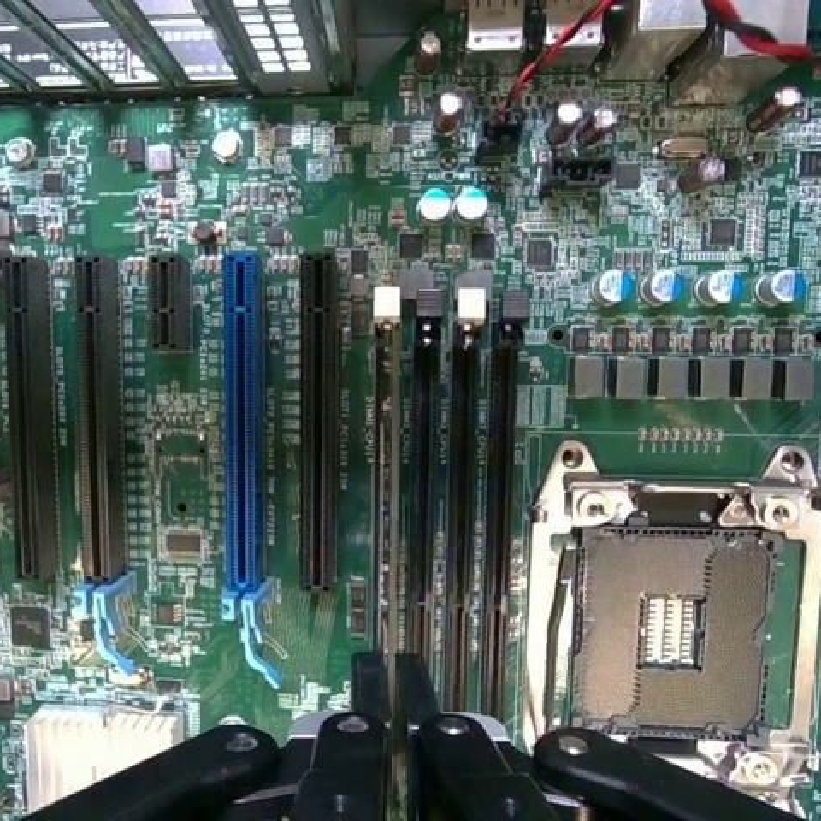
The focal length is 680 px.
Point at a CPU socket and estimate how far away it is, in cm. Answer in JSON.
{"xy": [671, 597], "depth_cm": 18.2}
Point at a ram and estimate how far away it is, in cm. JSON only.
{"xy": [387, 498], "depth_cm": 18.5}
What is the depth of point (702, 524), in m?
0.18
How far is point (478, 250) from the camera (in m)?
0.18
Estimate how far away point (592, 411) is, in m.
0.18
